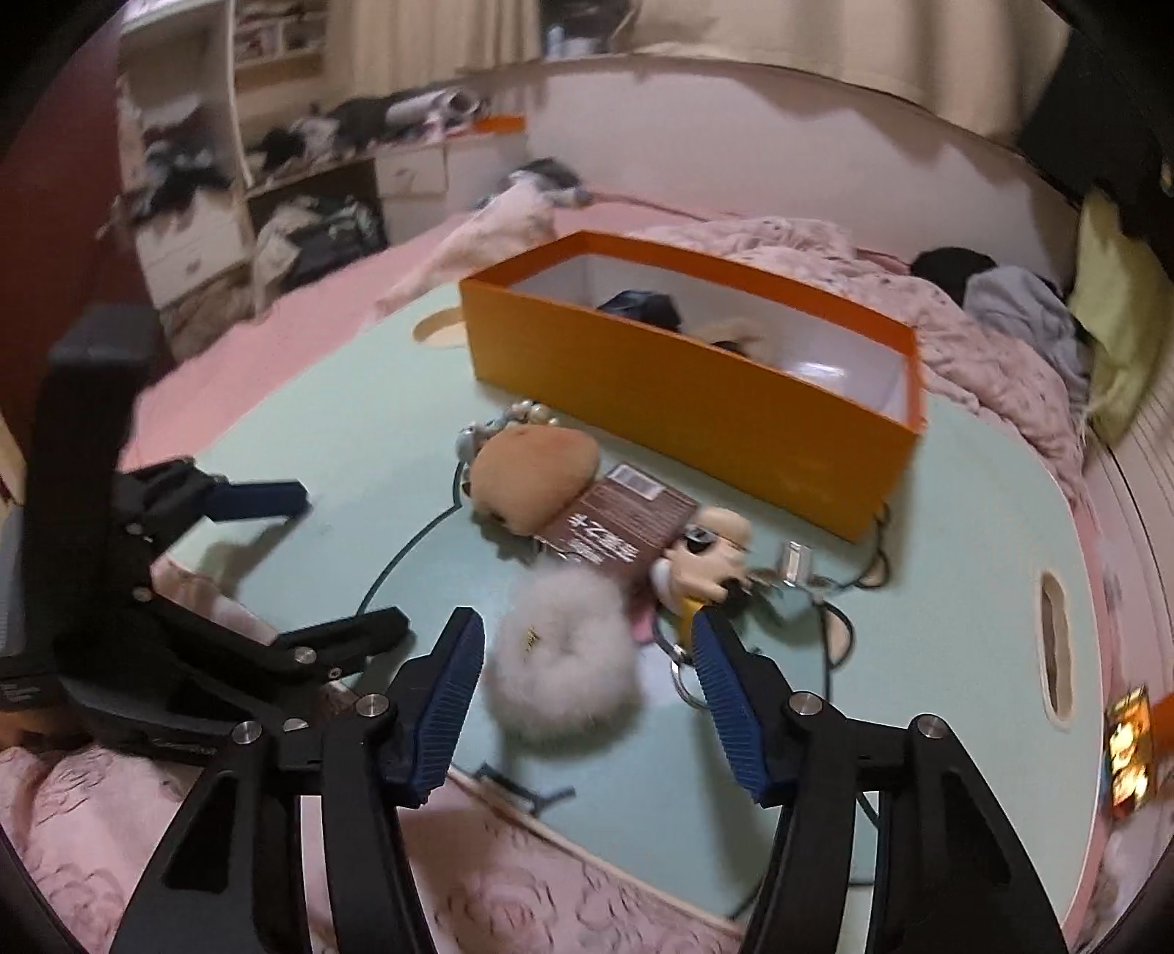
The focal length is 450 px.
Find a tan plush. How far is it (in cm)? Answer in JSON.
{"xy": [533, 470], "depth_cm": 17.3}
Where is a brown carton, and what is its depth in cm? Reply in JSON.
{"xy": [624, 525], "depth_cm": 16.9}
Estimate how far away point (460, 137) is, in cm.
106.6
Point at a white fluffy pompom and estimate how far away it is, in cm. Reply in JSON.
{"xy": [566, 672], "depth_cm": 12.5}
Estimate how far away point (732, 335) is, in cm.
24.7
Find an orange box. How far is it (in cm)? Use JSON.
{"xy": [690, 375], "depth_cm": 17.8}
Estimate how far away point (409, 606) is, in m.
0.167
